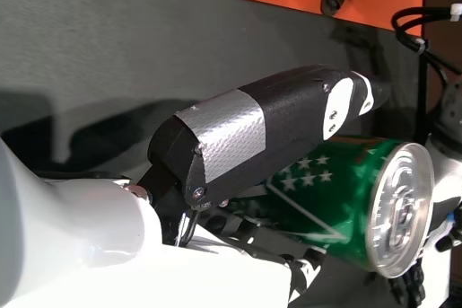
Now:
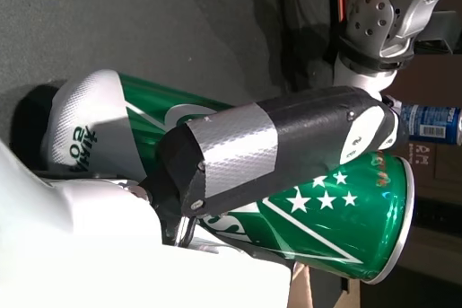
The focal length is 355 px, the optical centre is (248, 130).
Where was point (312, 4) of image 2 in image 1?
[403, 89]
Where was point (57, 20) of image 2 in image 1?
[213, 87]
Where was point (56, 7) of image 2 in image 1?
[213, 78]
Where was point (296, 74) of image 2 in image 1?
hidden
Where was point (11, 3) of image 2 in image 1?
[187, 72]
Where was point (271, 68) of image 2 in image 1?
hidden
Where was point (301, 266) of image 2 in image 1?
out of view
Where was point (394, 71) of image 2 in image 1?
out of view
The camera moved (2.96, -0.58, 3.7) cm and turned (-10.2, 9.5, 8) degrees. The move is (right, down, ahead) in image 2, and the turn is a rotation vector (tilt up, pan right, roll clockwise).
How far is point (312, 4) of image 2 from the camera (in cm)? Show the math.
Same point in image 1: (403, 89)
Lens distortion: small
Without the rotation = (403, 89) rotated by (10.2, -9.5, -8) degrees = (331, 10)
Parallax in x = 331 - 312 = 19 px
Pixels from centre = 331 - 248 = 83 px
Depth = (focal length * move right - pixels from centre * move ahead) / parallax = (355 * 2.96 - 83 * 3.7) / 19 = (1050.8 - 307.1) / 19 = 743.7 / 19 = 39.1 cm
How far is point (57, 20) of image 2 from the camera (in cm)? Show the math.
Same point in image 1: (213, 87)
Lens distortion: small
Without the rotation = (213, 87) rotated by (10.2, -9.5, -8) degrees = (139, 28)
Parallax in x = 139 - 57 = 82 px
Pixels from centre = 139 - 248 = -109 px
Depth = (focal length * move right - pixels from centre * move ahead) / parallax = (355 * 2.96 - (-109) * 3.7) / 82 = (1050.8 - (-403.3)) / 82 = 1454.1 / 82 = 17.7 cm
